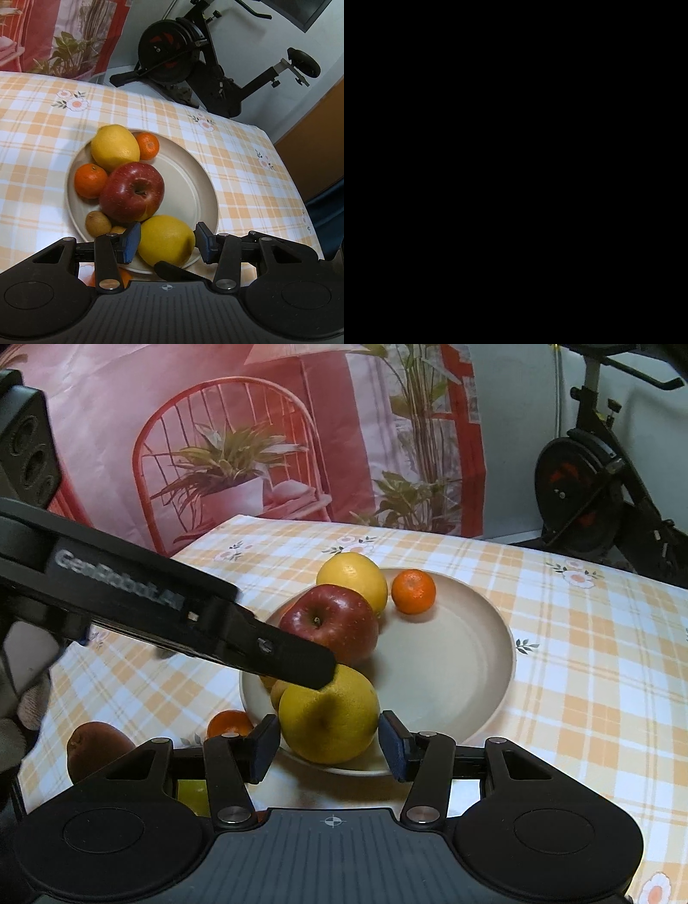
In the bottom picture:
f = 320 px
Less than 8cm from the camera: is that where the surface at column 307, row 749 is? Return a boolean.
False
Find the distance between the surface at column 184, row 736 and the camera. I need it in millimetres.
230mm
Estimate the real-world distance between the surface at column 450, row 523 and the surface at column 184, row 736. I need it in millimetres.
899mm
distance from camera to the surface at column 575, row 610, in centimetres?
23.2cm
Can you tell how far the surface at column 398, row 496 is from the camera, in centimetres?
76.4cm
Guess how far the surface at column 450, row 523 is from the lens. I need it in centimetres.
85.7cm
